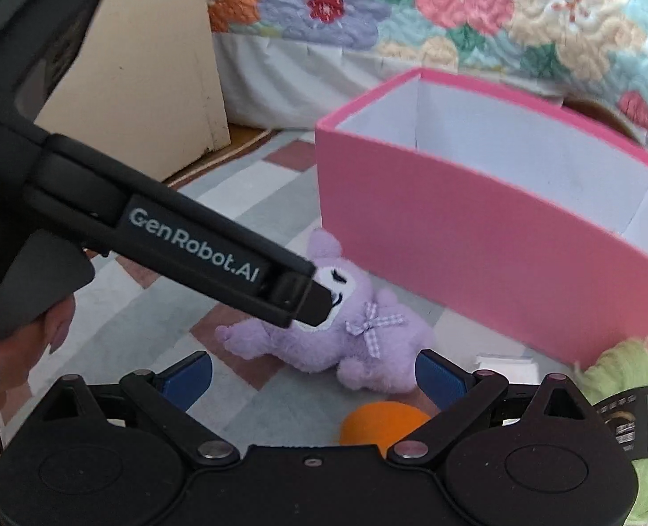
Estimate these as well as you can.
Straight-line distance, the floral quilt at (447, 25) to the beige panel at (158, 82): 33.7 centimetres.
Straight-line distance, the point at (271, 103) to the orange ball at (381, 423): 40.3 centimetres.
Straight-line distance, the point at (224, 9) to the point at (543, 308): 47.4 centimetres.
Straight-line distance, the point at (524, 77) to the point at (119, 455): 43.2 centimetres.
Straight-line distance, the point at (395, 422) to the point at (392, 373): 3.0 centimetres.
